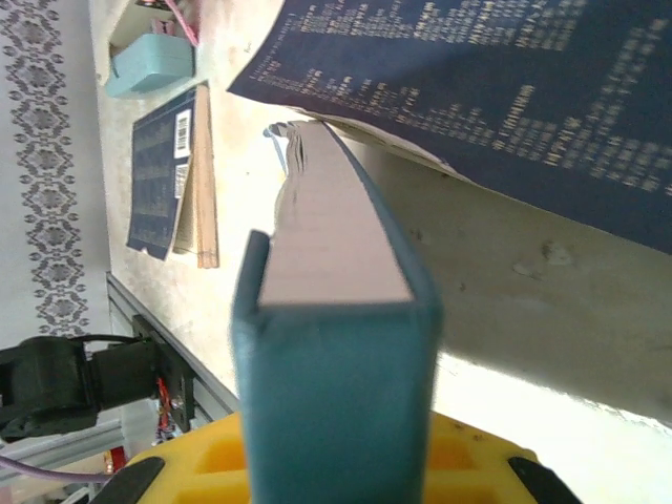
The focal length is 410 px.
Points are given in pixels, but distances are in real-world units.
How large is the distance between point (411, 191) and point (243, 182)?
5.49 inches

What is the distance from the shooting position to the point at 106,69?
14.34 inches

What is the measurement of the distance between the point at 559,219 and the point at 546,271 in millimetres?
15

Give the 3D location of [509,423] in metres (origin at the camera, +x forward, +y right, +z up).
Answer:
(0.129, 0.055, -0.053)

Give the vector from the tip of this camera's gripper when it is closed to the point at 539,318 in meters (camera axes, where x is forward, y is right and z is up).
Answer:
(0.026, 0.058, 0.017)

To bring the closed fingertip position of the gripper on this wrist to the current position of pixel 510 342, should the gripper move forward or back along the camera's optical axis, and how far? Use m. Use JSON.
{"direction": "forward", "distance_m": 0.034}

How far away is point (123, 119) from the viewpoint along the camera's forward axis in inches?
19.47

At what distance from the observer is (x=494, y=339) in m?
0.131

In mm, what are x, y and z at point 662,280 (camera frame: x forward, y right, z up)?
(95, 76, -6)

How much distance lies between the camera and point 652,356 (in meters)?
0.098

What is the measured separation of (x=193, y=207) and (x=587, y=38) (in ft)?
0.851

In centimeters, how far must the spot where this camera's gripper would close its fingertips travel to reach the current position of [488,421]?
6.8

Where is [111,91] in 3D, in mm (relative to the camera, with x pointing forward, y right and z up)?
(371, -203, 149)

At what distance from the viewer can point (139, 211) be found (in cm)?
40.4

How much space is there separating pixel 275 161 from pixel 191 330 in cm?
21.2

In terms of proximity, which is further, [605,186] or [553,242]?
[553,242]

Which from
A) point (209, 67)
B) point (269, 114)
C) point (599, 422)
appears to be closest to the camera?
point (599, 422)

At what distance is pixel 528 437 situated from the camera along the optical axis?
4.92 inches

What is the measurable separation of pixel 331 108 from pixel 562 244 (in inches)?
3.32

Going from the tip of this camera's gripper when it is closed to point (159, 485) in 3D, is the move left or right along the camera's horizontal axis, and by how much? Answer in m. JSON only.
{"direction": "left", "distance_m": 0.025}

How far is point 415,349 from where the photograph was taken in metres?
0.043

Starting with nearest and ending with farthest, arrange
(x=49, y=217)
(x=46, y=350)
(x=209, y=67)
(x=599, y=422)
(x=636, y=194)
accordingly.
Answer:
(x=636, y=194) < (x=599, y=422) < (x=209, y=67) < (x=46, y=350) < (x=49, y=217)

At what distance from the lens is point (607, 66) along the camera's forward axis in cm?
9.1

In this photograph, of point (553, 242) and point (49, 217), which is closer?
point (553, 242)

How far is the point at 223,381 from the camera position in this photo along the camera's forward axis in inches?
12.75

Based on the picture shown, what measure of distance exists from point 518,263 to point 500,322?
0.066ft
